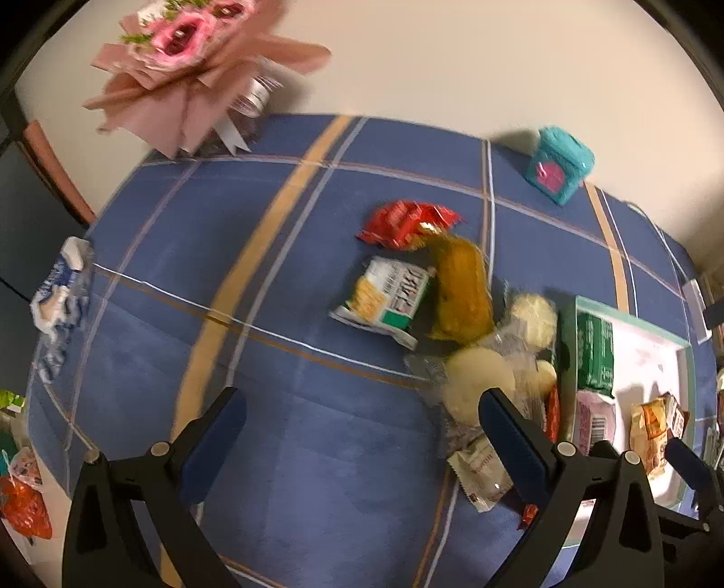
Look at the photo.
farther object (pixel (191, 215) | pixel (242, 519))	pixel (191, 215)
pixel (399, 208) distance from lens	23.3 centimetres
pixel (218, 116) distance to camera	22.3 centimetres
pixel (218, 116) / pixel (260, 181) distance	10.8 centimetres
camera range to pixel (260, 181)	31.4 centimetres
pixel (226, 185) vs pixel (299, 371) farther	pixel (226, 185)
